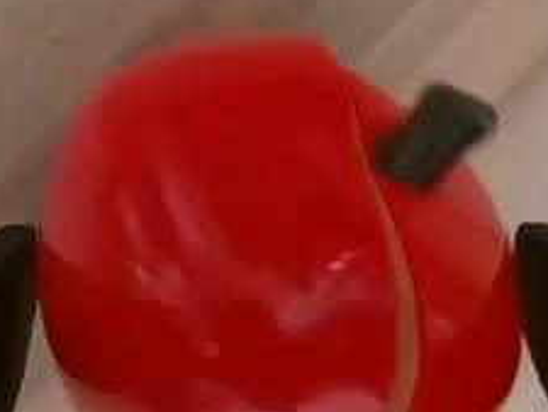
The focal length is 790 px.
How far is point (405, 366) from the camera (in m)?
0.09
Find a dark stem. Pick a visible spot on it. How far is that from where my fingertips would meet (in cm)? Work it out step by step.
Where the fingertips would meet: at (290, 256), depth ≈ 10.9 cm
Dark stem: at (434, 135), depth ≈ 9.1 cm
Forward = object depth - fingertip depth = 9.1 - 10.9 = -1.8 cm
Right of the fingertips ≈ 1.5 cm
Down from the fingertips ≈ -1.7 cm
Straight-line distance = √(forward² + right² + down²) = √((-1.8)² + 1.5² + (-1.7)²) = 2.9 cm
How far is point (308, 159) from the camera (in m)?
0.09
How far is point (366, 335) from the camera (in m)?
0.09
